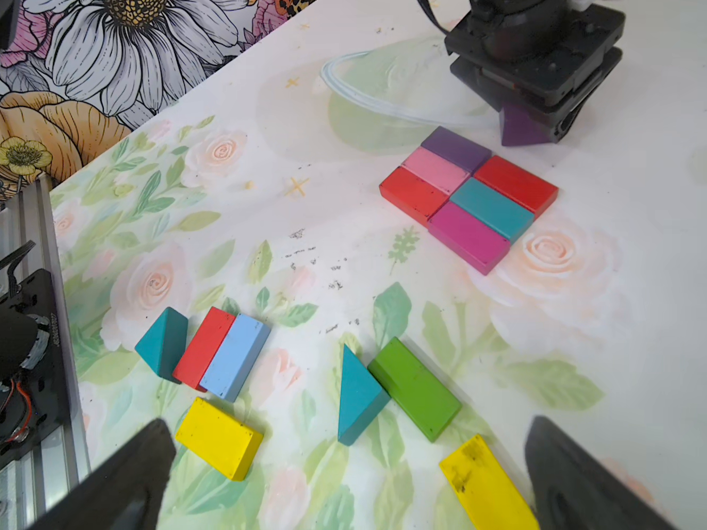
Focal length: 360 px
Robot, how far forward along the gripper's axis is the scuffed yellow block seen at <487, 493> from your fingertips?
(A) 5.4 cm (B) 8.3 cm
A
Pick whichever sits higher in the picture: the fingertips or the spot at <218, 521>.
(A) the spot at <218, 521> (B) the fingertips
B
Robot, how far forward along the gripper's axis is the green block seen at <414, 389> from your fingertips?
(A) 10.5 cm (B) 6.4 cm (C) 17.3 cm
A
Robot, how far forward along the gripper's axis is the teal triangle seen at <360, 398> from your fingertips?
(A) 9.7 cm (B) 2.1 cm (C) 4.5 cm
A
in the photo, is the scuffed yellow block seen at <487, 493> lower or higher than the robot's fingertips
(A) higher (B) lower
B
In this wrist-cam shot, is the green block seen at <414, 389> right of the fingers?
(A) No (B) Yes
B
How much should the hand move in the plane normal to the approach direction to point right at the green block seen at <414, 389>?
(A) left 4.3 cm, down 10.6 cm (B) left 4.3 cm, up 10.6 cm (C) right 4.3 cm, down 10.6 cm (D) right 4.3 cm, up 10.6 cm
C
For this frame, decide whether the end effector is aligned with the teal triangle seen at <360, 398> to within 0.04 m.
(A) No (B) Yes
A
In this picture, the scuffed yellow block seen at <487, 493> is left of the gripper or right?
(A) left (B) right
B
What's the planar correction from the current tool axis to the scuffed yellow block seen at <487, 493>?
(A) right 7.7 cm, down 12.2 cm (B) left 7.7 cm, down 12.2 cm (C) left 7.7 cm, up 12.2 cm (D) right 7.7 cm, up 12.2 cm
A
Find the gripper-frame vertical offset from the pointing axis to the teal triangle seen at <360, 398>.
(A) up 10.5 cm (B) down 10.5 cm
B
